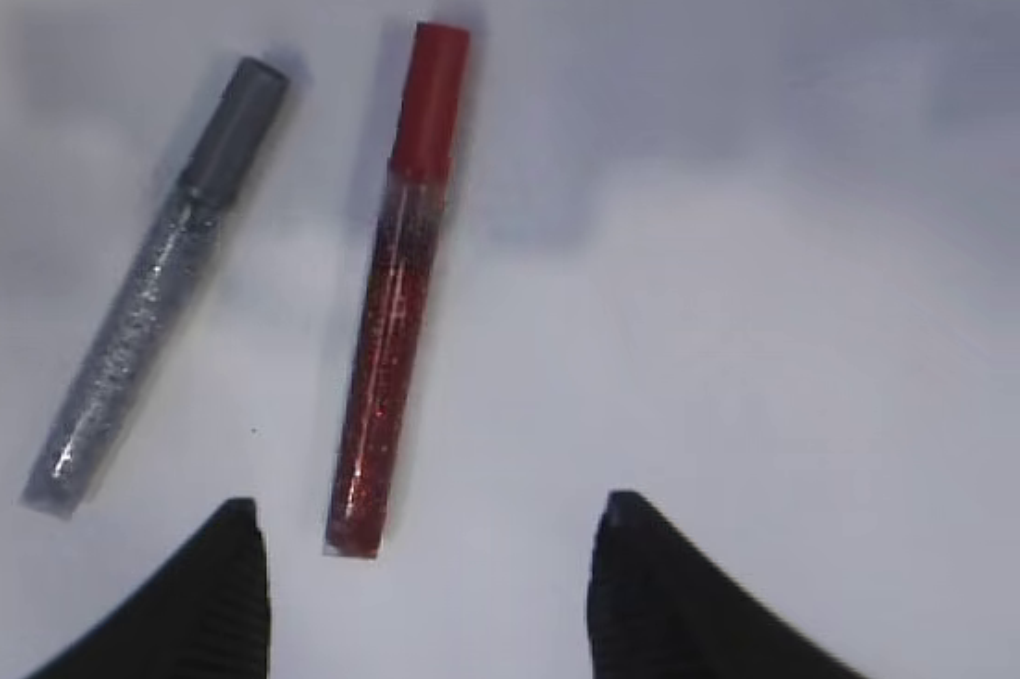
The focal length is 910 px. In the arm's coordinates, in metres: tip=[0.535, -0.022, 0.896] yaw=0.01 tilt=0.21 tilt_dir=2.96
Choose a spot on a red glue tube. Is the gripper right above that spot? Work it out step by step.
Red glue tube: pixel (395, 291)
Spot straight below the gripper: (504, 281)
Gap right in the image ≈ -0.024 m
Gap up in the image ≈ -0.001 m
Image right, in the arm's axes = (cos(yaw), sin(yaw)) = (cos(0.01), sin(0.01)) = (1.000, 0.010)
Image up, in the arm's axes = (-sin(yaw), cos(yaw)) = (-0.010, 1.000)
Move = gap right × image right + gap up × image up = -0.024 × (1.000, 0.010) + (-0.001) × (-0.010, 1.000) = (-0.024, -0.001) m
Target = tip + move = (0.535, -0.022) + (-0.024, -0.001) = (0.511, -0.023) m
Distance to move = √((-0.024)² + (-0.001)²) = 0.024 m
Lined up (within 0.02 m)? 0.024 ≥ 0.02, so no
